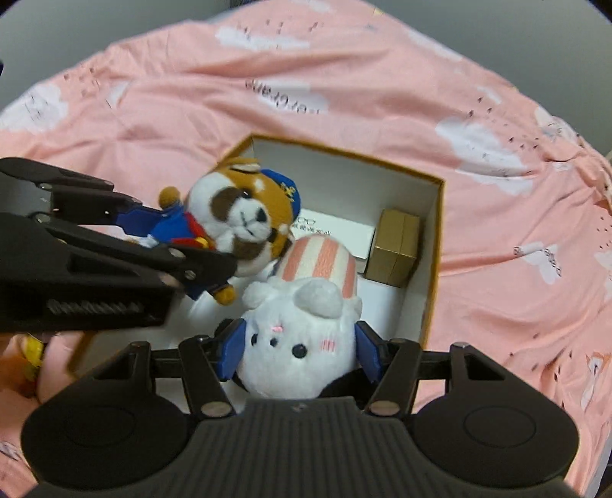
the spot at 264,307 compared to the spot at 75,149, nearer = spot at 264,307
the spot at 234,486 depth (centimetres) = 3.4
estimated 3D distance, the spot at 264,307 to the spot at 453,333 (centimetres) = 24.5
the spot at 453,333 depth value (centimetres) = 27.8
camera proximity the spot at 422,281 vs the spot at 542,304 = spot at 422,281
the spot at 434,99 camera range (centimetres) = 40.6
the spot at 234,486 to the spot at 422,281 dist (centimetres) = 22.3
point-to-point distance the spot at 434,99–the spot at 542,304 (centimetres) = 38.4
